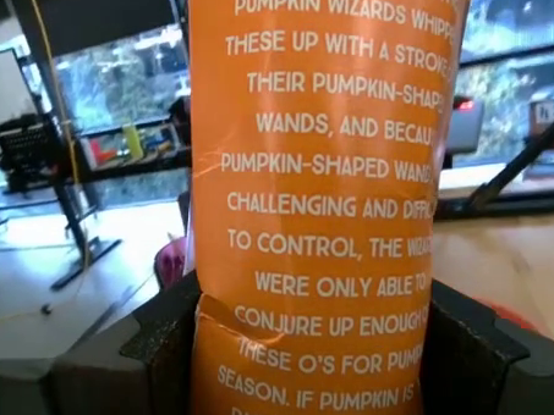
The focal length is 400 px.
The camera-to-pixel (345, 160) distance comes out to 7 centimeters.
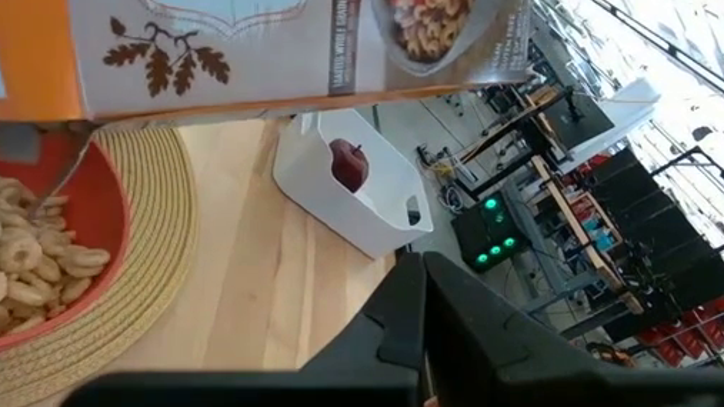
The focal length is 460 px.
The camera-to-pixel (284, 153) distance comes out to 52 centimeters.
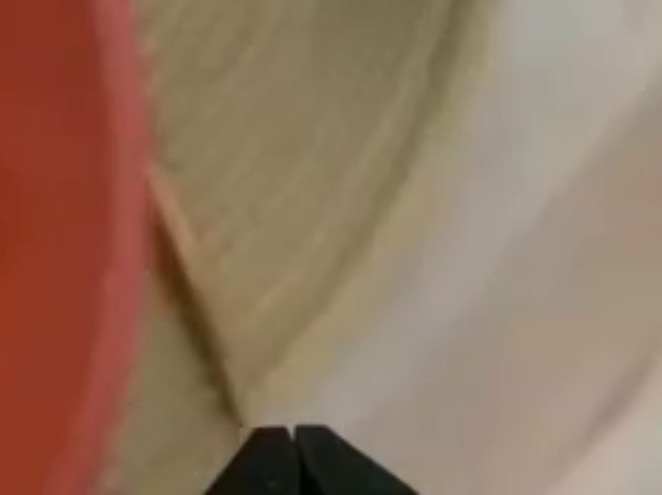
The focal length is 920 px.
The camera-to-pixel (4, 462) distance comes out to 8 centimeters.
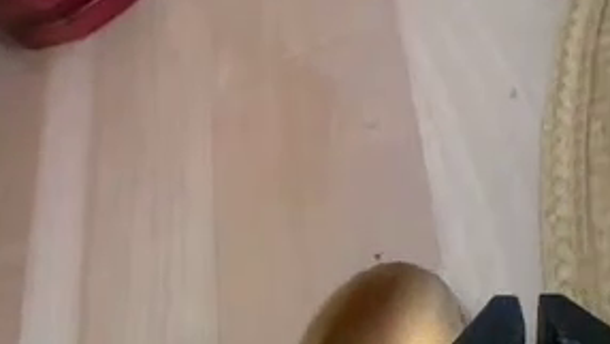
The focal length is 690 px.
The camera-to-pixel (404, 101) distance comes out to 15 centimeters.
